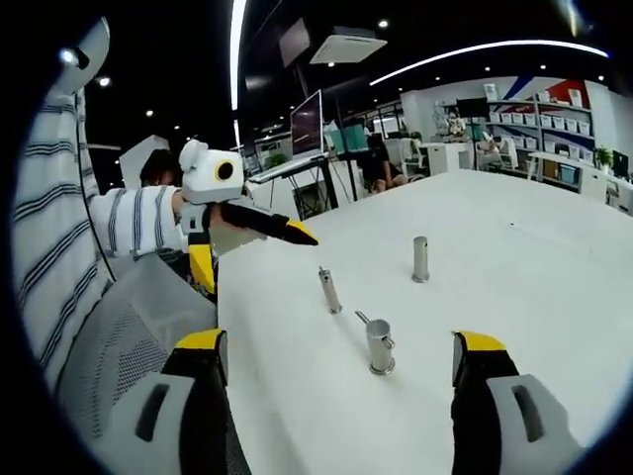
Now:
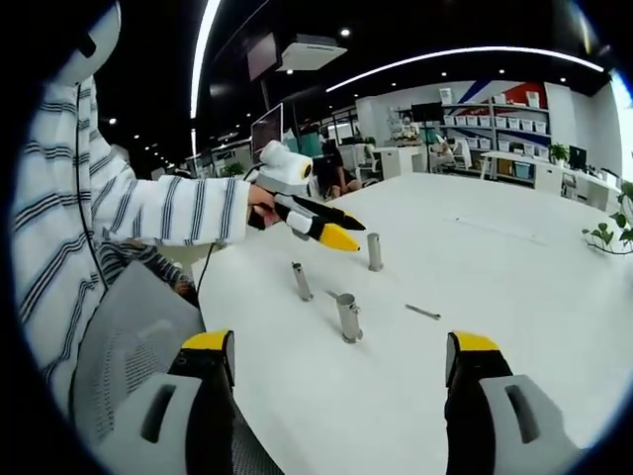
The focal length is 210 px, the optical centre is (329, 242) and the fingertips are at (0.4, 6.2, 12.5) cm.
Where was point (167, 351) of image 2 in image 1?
[169, 348]
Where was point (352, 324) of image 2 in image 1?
[383, 356]
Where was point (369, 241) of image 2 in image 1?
[415, 246]
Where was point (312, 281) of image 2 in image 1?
[343, 290]
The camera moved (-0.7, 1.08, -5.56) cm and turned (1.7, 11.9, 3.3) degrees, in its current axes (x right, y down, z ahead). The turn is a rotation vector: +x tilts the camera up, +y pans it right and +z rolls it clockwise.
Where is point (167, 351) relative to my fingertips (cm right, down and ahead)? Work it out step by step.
In image 1: (169, 348)
Lens distortion: noticeable, but triangulation still works here
With the camera's turn undone = (169, 348) rotated by (-1.7, -11.9, -3.3) degrees = (90, 393)
Shift in x = 90 - 167 = -77 px
Pixels from centre = 90 - 329 = -239 px
Depth = (focal length * move right - pixels from centre * move ahead) / shift = (210 * (-0.7) - (-239) * (-5.56)) / (-77) = (-147 - 1328.84) / (-77) = -1475.84 / (-77) = 19.2 cm
Right of the camera ≈ -21.9 cm
Down from the camera ≈ 14.8 cm
From the fingertips = (right, down, depth) - fingertips = (-21.9, 14.8, 19.2) - (0.4, 6.2, 12.5) = (-22.3, 8.6, 6.7) cm
Would closing now pinch that exact spot? no
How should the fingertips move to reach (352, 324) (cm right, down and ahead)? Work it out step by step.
In image 1: (383, 356)
Lens distortion: too large to triangulate
Depth by eye ≈ 21.9 cm
Right of the camera ≈ 2.6 cm
Down from the camera ≈ 9.0 cm
From the fingertips = (right, down, depth) - fingertips = (2.6, 9.0, 21.9) - (0.4, 6.2, 12.5) = (2.2, 2.8, 9.4) cm
Would closing now pinch that exact spot? no
